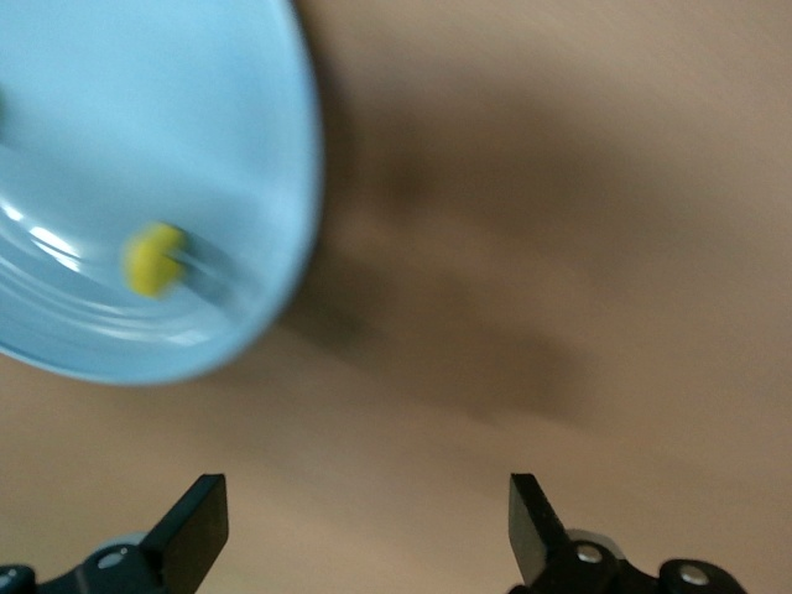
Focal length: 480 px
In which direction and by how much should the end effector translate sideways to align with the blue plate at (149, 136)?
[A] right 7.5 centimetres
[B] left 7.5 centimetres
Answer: [B]
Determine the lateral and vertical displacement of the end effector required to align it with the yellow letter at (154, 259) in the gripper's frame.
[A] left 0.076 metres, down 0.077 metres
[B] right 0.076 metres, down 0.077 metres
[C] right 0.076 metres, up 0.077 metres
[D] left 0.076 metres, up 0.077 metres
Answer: [D]
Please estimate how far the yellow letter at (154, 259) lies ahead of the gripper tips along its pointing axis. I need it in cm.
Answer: 1.0 centimetres
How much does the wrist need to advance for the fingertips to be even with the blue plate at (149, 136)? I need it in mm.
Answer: 8 millimetres
